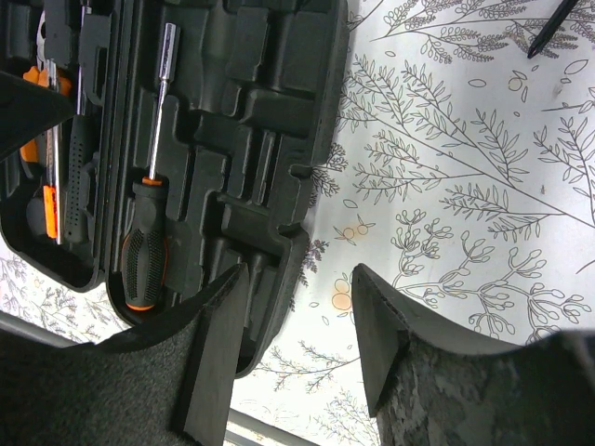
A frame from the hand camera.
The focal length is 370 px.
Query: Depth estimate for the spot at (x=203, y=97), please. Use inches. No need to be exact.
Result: 9 inches.
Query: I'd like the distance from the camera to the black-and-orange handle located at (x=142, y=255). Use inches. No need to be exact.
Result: 10 inches.
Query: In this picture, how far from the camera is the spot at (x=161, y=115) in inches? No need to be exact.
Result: 9 inches.
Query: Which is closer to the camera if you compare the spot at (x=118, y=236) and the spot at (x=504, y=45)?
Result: The spot at (x=504, y=45).
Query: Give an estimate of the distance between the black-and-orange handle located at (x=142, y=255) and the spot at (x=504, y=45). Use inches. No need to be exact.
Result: 10 inches.
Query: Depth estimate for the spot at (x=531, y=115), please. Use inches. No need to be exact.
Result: 7 inches.
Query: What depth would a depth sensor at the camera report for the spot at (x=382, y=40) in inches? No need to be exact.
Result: 8 inches.
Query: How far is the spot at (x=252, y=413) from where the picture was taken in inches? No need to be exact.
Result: 11 inches.
